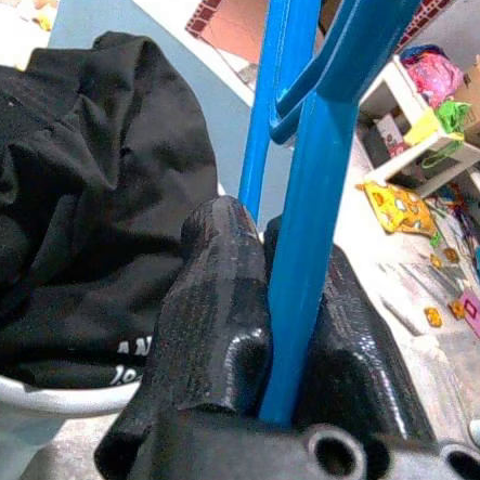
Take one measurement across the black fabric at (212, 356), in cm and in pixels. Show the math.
Actual size: about 1.7 cm
Edges: (155, 334), (265, 377)
Apparent size = sqrt((265 - 155)^2 + (377 - 334)^2) = 118 px
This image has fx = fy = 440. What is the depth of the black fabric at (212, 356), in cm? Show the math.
Distance = focal length * actual size / apparent size = 440 * 1.7 / 118 = 6.3 cm
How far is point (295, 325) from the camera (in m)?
0.061
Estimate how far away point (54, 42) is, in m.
0.508
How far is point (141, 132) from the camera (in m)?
0.304
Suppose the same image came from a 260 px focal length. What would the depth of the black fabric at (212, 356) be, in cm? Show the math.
Distance = focal length * actual size / apparent size = 260 * 1.7 / 118 = 3.7 cm
